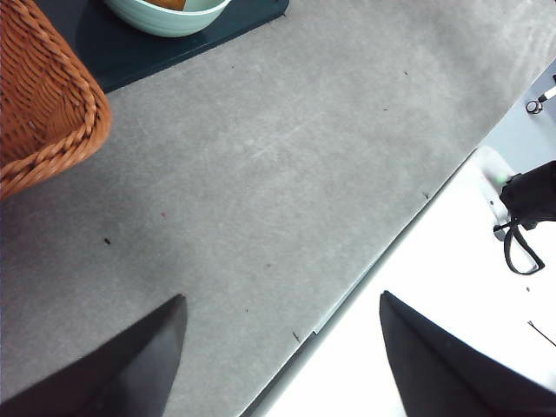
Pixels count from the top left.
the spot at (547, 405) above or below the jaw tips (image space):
Below
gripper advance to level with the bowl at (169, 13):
9.2 inches
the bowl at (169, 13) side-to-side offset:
Left 3.5 inches
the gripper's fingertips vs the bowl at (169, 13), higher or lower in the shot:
Lower
